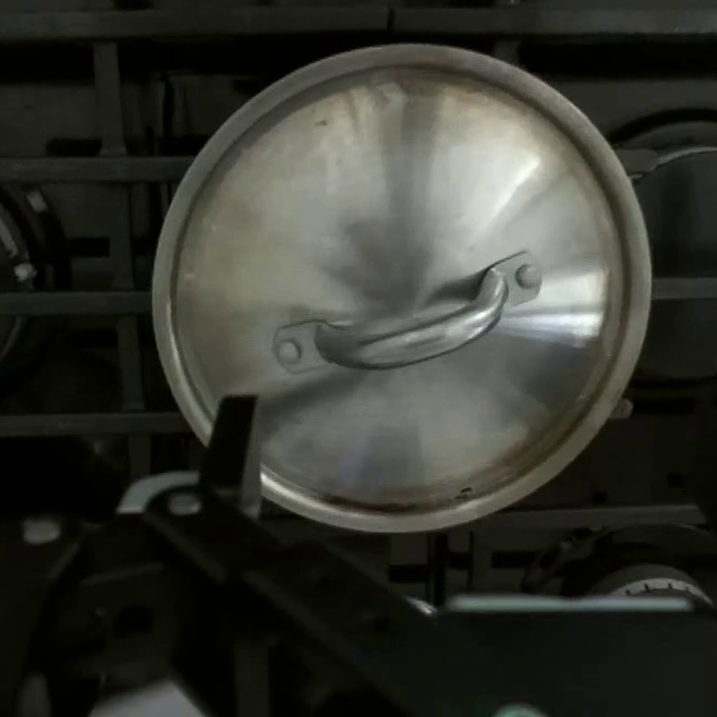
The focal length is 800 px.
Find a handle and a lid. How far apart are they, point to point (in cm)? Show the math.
Handle: pixel (376, 348), depth: about 28.6 cm
Lid: pixel (404, 255), depth: about 30.5 cm
Offset across the image: about 3.7 cm
Depth offset = 30.5 - 28.6 = 1.9 cm
Straight-line distance = sqrt(offset across the image^2 + depth offset^2) = sqrt(3.7^2 + 1.9^2) = 4.2 cm
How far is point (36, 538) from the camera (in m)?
0.105
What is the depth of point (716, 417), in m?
0.152
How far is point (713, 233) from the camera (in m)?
0.342
